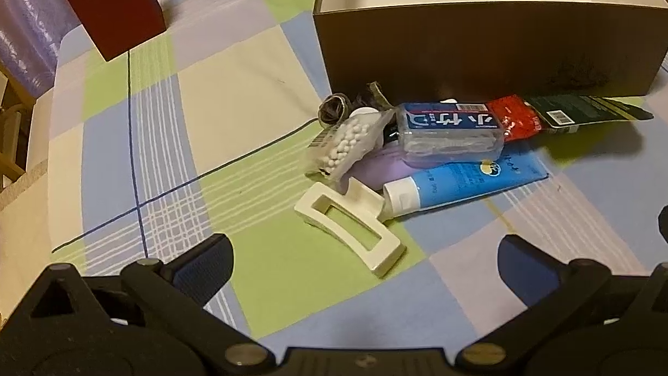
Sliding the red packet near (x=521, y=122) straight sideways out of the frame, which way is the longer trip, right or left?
left
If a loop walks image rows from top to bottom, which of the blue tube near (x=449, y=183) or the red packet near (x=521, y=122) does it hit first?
the red packet
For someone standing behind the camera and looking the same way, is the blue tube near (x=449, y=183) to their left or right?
right
